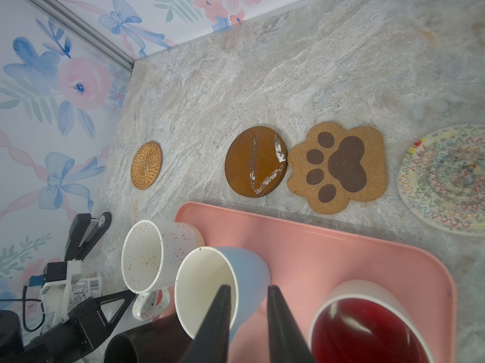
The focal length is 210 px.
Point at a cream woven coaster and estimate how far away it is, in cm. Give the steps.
Pixel: (471, 180)
Edge pixels: (467, 236), (477, 124)
Span in the image = sqrt((477 - 467)**2 + (236 - 124)**2) = 112 px
Real span ~ 10.8 cm
Depth = focal length * real span / span in the image = 210 * 10.8 / 112 = 20.2 cm
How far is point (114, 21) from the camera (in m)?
0.539
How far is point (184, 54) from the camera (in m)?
0.529
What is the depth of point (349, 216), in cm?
25.8
